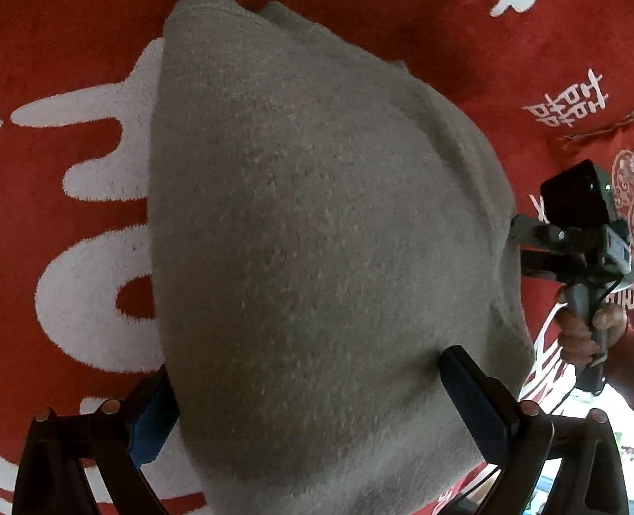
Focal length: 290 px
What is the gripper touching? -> Its right jaw appears to be touching the grey-brown fabric, though it doesn't seem to be gripping it firmly.
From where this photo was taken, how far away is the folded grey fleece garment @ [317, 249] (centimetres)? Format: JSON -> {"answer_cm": 8.4}
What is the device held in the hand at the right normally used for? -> Probably gripping objects and recording video
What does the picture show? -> A folded grey-brown cloth item lies on a red fabric with white patterns and characters, with two dark gripper jaws in front and a hand holding a black device at the right.
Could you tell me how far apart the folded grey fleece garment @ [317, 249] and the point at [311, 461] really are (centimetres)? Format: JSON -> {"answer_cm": 6.9}
